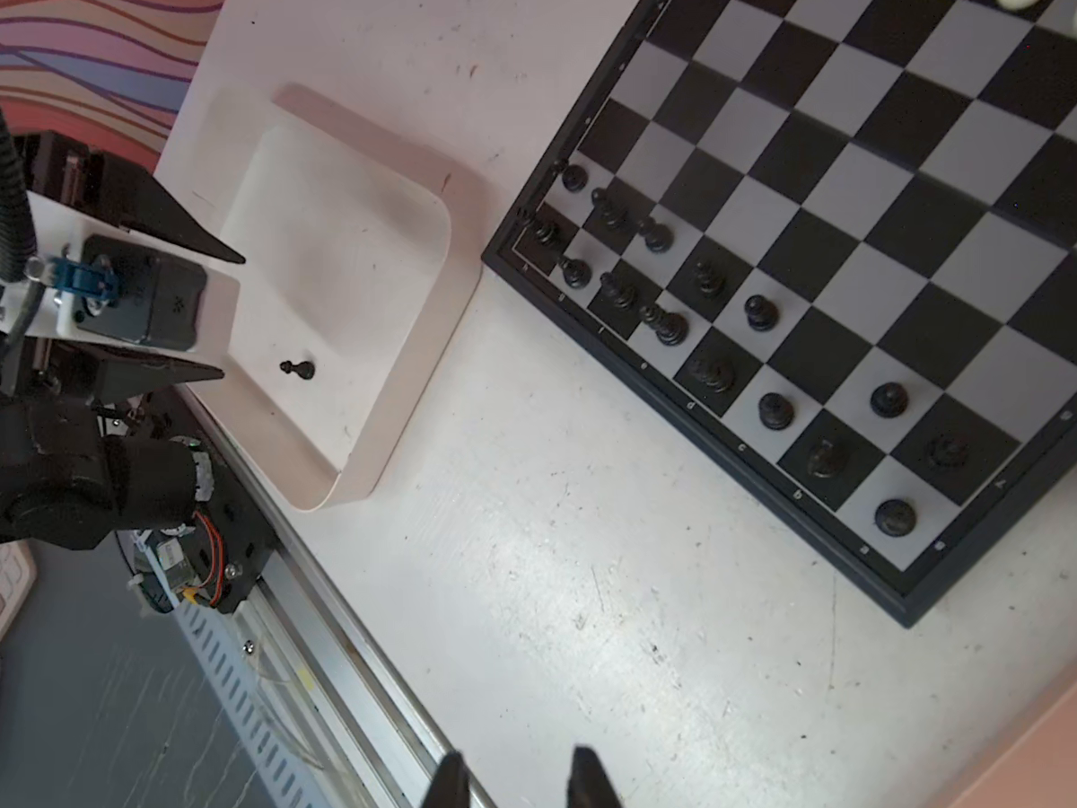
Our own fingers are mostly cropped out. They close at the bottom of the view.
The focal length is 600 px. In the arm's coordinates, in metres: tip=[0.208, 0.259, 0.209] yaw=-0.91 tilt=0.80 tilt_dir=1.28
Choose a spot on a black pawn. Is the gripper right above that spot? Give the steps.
Black pawn: pixel (897, 521)
Where the gripper would land: (740, 627)
Gap right in the image ≈ 0.061 m
Gap up in the image ≈ 0.041 m
Image right, in the arm's axes = (cos(yaw), sin(yaw)) = (cos(-0.91), sin(-0.91)) = (0.614, -0.790)
Image up, in the arm's axes = (-sin(yaw), cos(yaw)) = (0.790, 0.614)
Move = gap right × image right + gap up × image up = 0.061 × (0.614, -0.790) + 0.041 × (0.790, 0.614) = (0.070, -0.023) m
Goal = tip + move = (0.208, 0.259) + (0.070, -0.023) = (0.278, 0.236) m
Length of the move = √(0.070² + (-0.023)²) = 0.074 m
Lined up (within 0.02 m)? 0.074 ≥ 0.02, so no
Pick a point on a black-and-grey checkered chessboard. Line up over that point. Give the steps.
Black-and-grey checkered chessboard: pixel (993, 203)
Where the gripper would land: (740, 627)
Gap right in the image ≈ 0.100 m
Gap up in the image ≈ 0.144 m
Image right, in the arm's axes = (cos(yaw), sin(yaw)) = (cos(-0.91), sin(-0.91)) = (0.614, -0.790)
Image up, in the arm's axes = (-sin(yaw), cos(yaw)) = (0.790, 0.614)
Move = gap right × image right + gap up × image up = 0.100 × (0.614, -0.790) + 0.144 × (0.790, 0.614) = (0.175, 0.009) m
Goal = tip + move = (0.208, 0.259) + (0.175, 0.009) = (0.383, 0.268) m
Length of the move = √(0.175² + 0.009²) = 0.175 m
Lined up already (within 0.02 m)? 0.175 ≥ 0.02, so no
